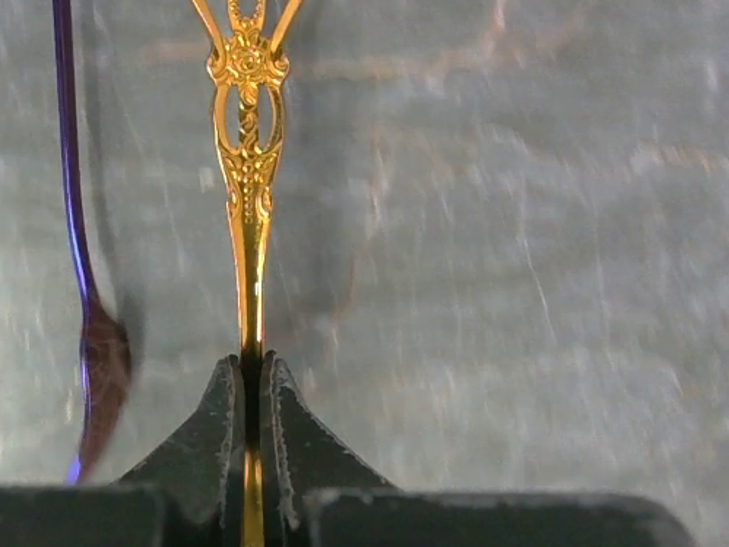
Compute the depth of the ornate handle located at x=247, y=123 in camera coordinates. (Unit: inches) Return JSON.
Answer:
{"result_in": 5.2}
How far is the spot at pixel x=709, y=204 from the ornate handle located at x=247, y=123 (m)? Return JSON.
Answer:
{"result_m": 0.130}
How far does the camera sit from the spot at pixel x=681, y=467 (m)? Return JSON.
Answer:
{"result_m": 0.209}
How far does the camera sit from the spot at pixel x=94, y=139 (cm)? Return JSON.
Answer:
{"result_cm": 14.0}
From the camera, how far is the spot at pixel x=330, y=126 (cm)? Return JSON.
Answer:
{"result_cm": 15.5}
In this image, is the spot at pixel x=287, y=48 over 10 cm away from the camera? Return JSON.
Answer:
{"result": true}
